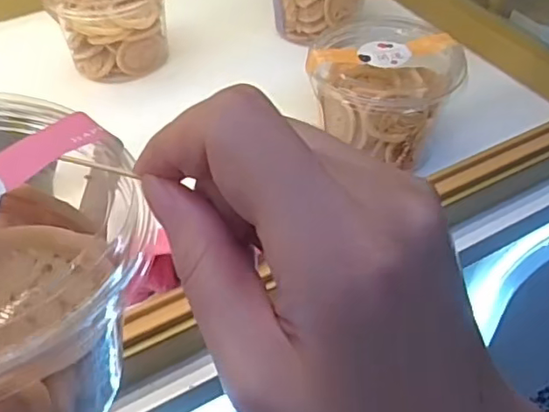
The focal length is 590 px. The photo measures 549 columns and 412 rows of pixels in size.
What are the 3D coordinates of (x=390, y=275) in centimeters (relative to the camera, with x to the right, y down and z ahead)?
(2.4, 1.4, 12.3)

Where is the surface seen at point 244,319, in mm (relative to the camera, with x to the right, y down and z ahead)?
(-8, 28, 147)

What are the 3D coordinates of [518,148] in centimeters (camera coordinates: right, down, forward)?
(18.2, -4.3, 44.1)

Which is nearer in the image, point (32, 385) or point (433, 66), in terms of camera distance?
point (32, 385)

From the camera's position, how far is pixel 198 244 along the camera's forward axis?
0.153 m

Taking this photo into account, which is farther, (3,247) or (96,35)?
(96,35)

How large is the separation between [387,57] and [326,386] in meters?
0.346

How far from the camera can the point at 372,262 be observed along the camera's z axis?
0.400ft

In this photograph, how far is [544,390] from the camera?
3.194 ft

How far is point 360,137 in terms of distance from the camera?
44.6 centimetres

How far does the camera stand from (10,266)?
0.547 feet

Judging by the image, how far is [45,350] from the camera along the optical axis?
16.3 centimetres

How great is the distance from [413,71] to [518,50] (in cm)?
17.2

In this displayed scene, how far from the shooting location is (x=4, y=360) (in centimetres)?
15.4

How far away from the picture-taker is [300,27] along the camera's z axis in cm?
60.2

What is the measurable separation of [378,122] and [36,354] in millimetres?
321

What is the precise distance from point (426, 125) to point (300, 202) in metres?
0.337

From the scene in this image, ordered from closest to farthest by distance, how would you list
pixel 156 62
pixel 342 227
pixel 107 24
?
pixel 342 227, pixel 107 24, pixel 156 62

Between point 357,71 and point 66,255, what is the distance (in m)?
0.336

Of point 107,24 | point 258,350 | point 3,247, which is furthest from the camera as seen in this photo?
point 107,24

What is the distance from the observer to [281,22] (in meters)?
0.611

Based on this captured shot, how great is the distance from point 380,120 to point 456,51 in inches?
3.23

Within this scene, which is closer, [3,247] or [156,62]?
[3,247]
